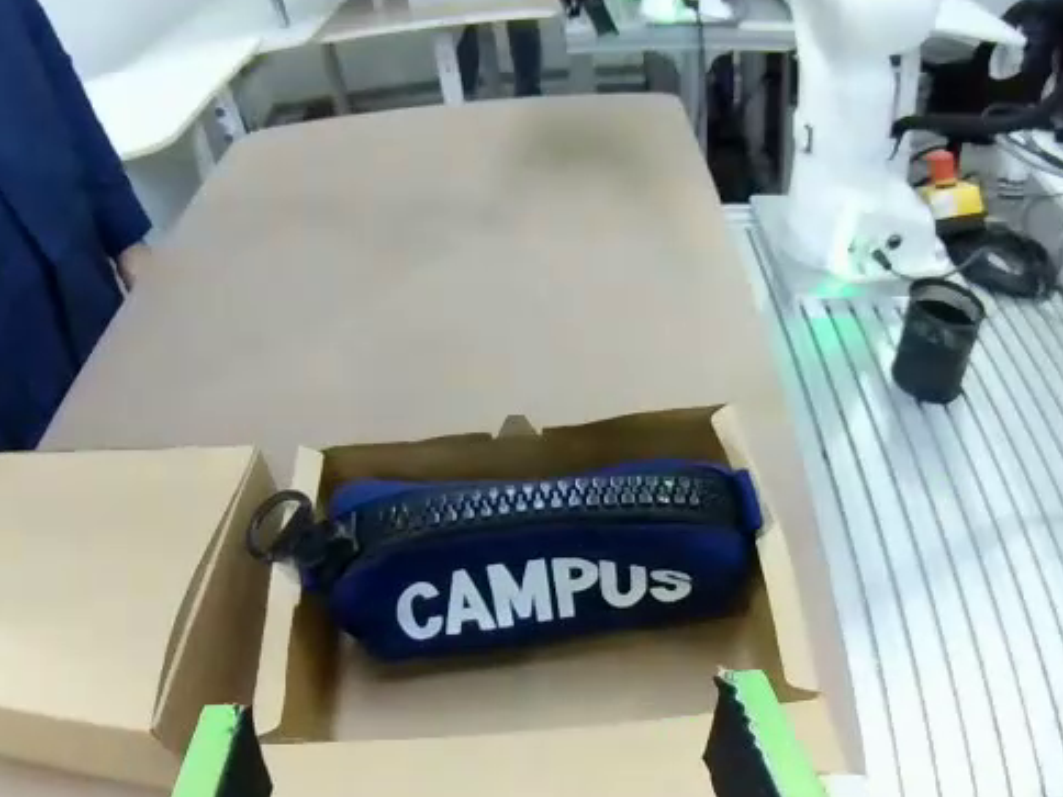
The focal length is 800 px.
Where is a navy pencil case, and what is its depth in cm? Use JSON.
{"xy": [543, 565], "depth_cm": 37.5}
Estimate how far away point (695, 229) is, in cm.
68.2
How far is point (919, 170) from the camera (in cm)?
82.8
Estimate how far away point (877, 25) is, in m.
0.563
